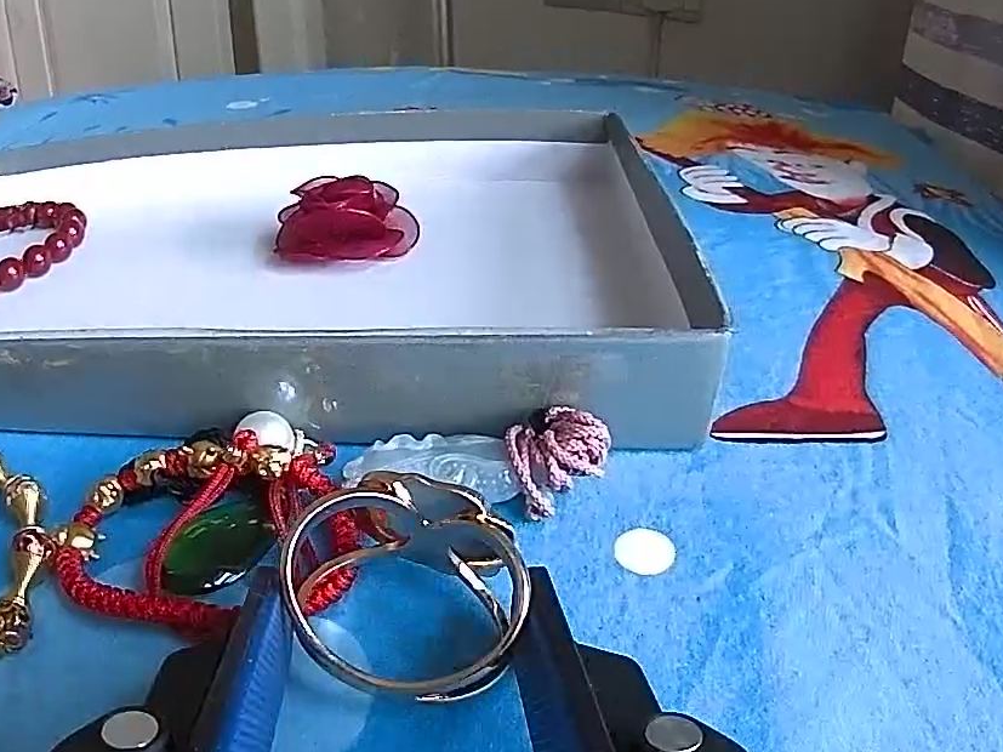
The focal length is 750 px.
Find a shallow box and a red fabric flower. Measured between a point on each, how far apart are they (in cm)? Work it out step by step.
Shallow box: pixel (553, 277), depth ≈ 23.0 cm
Red fabric flower: pixel (337, 217), depth ≈ 23.0 cm
Difference in the image plane ≈ 7.0 cm
Depth difference = 23.0 - 23.0 = 0.0 cm
Total distance = sqrt(difference in the image plane^2 + depth difference^2) = sqrt(7.0^2 + 0.0^2) = 7.0 cm
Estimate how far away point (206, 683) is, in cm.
8.3
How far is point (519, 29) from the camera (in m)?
0.756
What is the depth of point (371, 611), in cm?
13.6
